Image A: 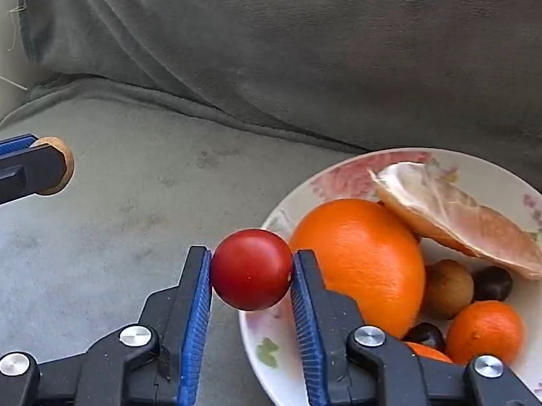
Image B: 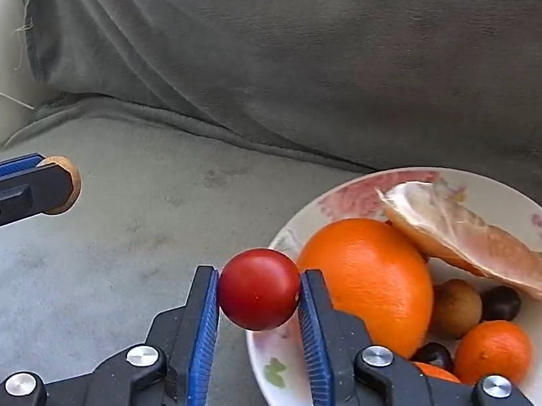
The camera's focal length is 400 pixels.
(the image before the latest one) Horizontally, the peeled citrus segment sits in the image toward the right.
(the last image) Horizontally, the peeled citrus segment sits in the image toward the right.
